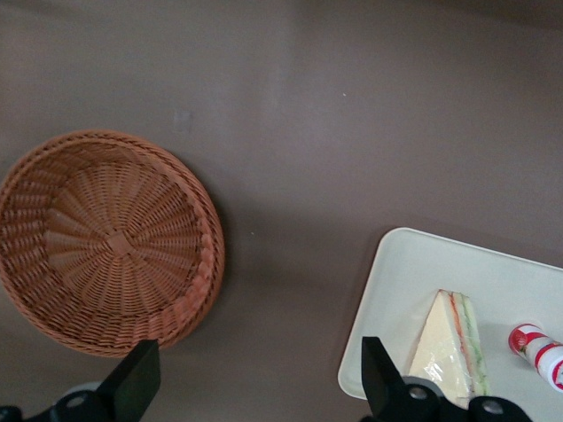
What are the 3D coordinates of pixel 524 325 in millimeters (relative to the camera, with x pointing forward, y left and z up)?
(481, -345, -163)

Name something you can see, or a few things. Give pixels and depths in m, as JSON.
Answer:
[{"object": "sandwich", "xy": [449, 348], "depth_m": 0.431}, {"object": "tray", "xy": [414, 265], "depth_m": 0.479}, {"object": "cup", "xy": [538, 345], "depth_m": 0.439}, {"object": "basket", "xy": [113, 238], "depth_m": 0.468}]

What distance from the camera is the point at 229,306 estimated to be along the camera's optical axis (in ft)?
1.63

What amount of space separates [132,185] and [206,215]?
0.12m

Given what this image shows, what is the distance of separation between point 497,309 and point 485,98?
0.963ft

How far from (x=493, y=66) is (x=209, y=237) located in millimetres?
419

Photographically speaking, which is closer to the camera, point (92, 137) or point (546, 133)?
point (92, 137)

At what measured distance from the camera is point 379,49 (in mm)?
436

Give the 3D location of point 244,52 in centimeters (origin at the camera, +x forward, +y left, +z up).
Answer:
(44.0, 4.7, 20.1)

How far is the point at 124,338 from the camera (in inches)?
17.94

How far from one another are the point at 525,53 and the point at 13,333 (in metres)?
0.81

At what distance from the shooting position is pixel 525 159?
45.5 cm

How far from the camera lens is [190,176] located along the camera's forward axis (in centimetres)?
40.5

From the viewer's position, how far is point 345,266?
48.4 cm

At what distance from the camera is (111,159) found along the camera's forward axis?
438 millimetres

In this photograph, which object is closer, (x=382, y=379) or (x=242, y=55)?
(x=382, y=379)

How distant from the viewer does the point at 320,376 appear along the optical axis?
20.17 inches
